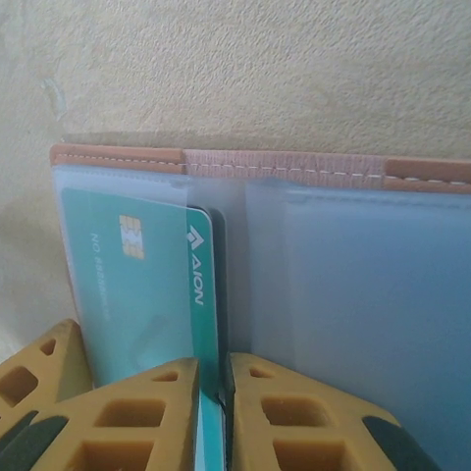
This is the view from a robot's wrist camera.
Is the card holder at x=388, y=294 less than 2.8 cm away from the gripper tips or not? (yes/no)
No.

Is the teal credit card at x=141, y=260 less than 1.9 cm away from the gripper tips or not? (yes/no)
No.

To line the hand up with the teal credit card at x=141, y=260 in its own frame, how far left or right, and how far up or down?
Left: 1.9 cm; up: 2.2 cm.

